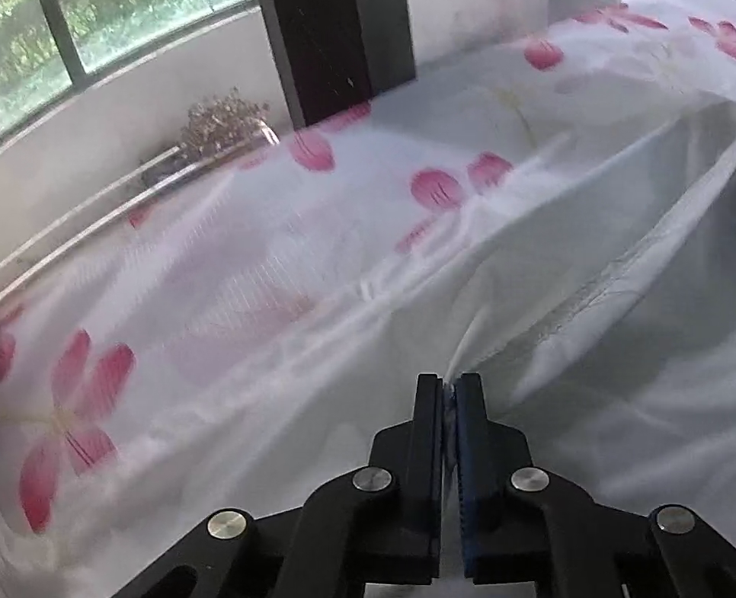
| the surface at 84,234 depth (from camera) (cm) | 146.8 |
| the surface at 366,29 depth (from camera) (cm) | 33.2 |
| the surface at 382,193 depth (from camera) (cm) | 25.1 |
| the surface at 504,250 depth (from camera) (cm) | 18.8 |
